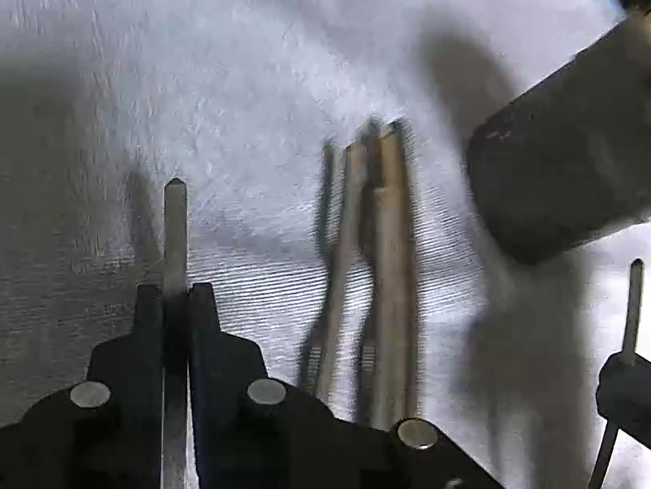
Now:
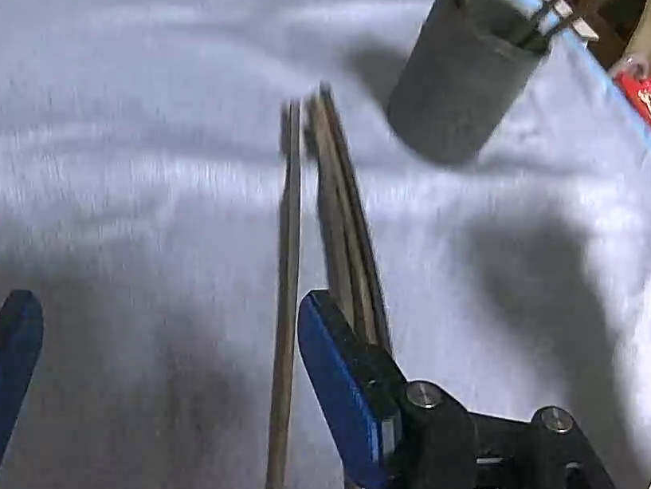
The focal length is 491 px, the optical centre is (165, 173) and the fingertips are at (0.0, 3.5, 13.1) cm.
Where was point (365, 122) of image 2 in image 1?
[440, 187]
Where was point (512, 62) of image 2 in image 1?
out of view
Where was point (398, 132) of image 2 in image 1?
[477, 199]
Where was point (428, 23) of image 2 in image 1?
[579, 66]
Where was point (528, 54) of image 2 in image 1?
out of view
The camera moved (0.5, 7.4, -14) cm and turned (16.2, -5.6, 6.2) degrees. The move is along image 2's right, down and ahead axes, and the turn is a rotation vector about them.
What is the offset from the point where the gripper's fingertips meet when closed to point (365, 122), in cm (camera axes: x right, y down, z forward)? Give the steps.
Same point in image 1: (440, 187)
Lens distortion: large, but it has little effect on this depth
Corrected for the turn = (440, 187) rotated by (-16.2, 5.6, -6.2) degrees = (529, 300)
Shift in y = 300 - 122 = 178 px
Pixels from centre = 300 - 173 = 127 px
Depth = (focal length · move down - pixels from centre · move ahead) / shift = (491 · 7.4 - 127 · (-14)) / 178 = (3633.4 - (-1778)) / 178 = 5411.4 / 178 = 30.4 cm
Right of the camera ≈ 13.2 cm
Down from the camera ≈ -3.4 cm
Offset = (right, down, depth) - fingertips = (13.2, -3.4, 30.4) - (0.0, 3.5, 13.1) = (13.2, -6.9, 17.3) cm
Between the fingers? no
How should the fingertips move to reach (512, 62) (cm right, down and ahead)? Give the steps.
Same point in image 1: out of view, so can't triangulate
Depth ≈ 21.5 cm
Right of the camera ≈ 19.1 cm
Down from the camera ≈ -6.1 cm
Offset = (right, down, depth) - fingertips = (19.1, -6.1, 21.5) - (0.0, 3.5, 13.1) = (19.1, -9.6, 8.4) cm
Between the fingers? no
